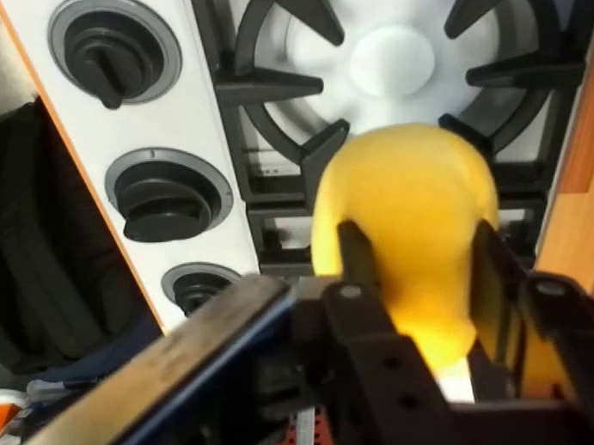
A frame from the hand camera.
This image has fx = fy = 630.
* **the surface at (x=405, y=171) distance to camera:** 6.6 inches.
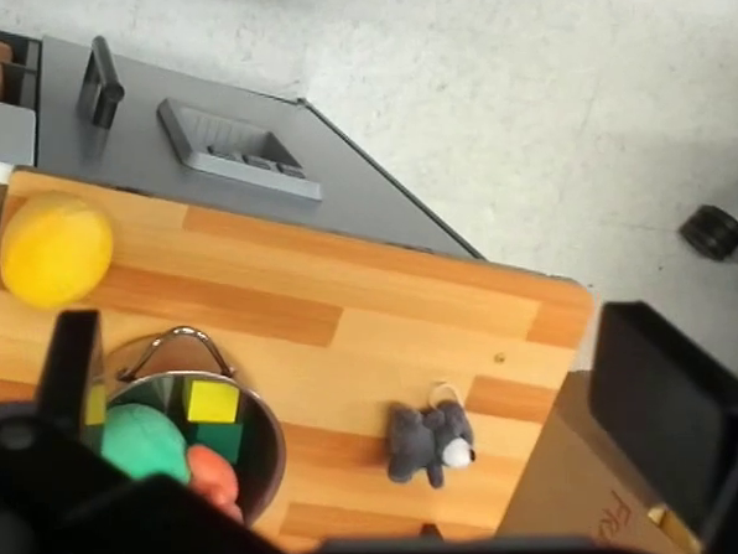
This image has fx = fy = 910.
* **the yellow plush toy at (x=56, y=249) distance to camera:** 19.1 inches.
